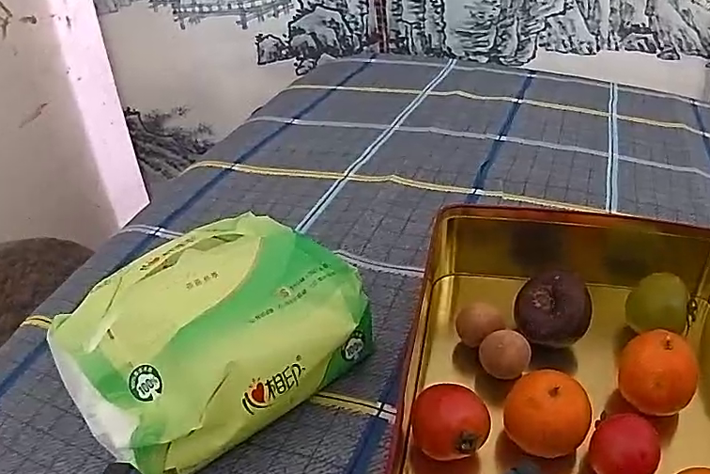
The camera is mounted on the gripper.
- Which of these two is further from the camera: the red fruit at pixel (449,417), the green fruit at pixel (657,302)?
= green fruit
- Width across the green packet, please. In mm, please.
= 137
